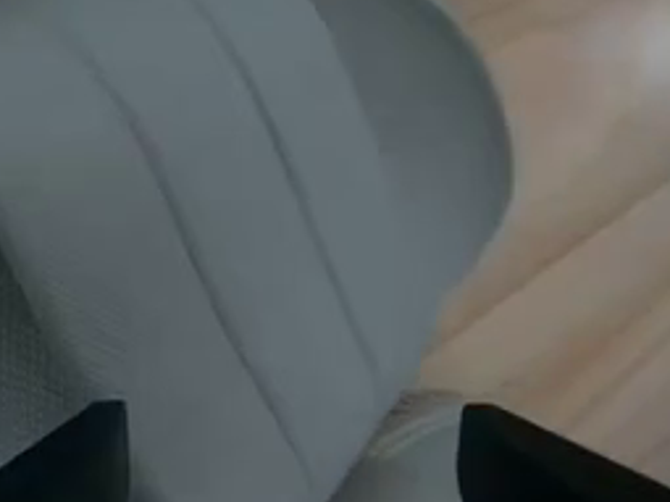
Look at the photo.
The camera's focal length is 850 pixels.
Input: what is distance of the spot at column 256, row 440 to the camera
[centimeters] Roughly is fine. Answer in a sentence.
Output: The camera is separated from the spot at column 256, row 440 by 12 centimeters.
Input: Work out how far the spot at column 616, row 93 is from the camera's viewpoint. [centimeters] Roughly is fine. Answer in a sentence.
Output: The spot at column 616, row 93 sits 29 centimeters from the camera.
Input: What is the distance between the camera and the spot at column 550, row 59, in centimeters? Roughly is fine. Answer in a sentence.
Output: In this image, the depth of the spot at column 550, row 59 is roughly 27 centimeters.
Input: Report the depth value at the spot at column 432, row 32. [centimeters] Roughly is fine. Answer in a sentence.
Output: The spot at column 432, row 32 sits 19 centimeters from the camera.
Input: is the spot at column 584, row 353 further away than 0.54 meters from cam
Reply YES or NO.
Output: NO
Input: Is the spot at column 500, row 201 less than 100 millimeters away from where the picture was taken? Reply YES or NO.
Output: NO
